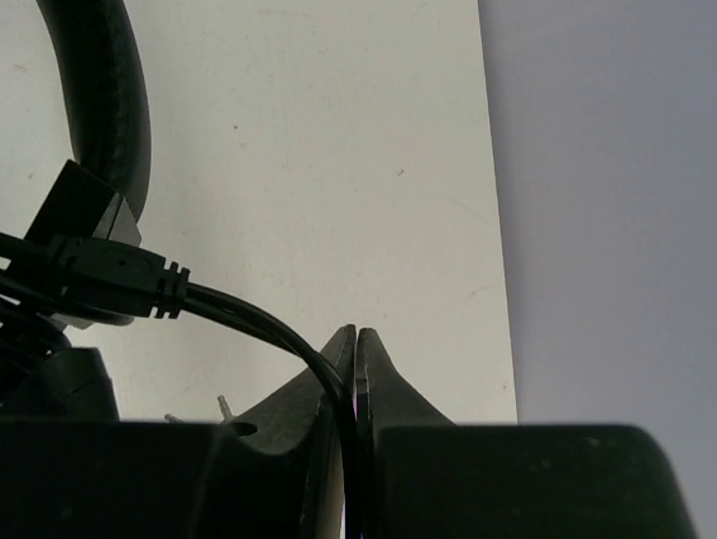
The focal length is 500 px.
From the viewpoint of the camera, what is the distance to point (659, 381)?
509 millimetres

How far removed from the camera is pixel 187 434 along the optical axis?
3.3 cm

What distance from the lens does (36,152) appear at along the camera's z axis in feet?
1.049

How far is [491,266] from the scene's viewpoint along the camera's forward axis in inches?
24.17

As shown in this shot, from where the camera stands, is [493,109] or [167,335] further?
[493,109]

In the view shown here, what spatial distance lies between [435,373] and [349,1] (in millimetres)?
392

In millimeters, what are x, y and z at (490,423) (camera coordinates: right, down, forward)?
(162, 189, 597)

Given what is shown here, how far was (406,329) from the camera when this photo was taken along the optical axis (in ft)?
1.691

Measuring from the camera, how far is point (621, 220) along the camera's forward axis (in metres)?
0.528

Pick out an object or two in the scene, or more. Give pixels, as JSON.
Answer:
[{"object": "headband", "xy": [99, 75]}, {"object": "cable", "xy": [244, 313]}]

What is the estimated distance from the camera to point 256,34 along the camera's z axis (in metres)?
0.425

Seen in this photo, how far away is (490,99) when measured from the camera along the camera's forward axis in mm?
640

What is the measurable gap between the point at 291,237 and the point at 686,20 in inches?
16.94

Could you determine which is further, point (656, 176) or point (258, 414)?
point (656, 176)

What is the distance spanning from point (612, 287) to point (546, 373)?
5.45 inches

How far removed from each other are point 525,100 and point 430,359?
338 mm

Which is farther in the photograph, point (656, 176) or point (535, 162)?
point (535, 162)

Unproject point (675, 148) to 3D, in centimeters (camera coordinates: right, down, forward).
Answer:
(31.7, -12.1, 48.2)
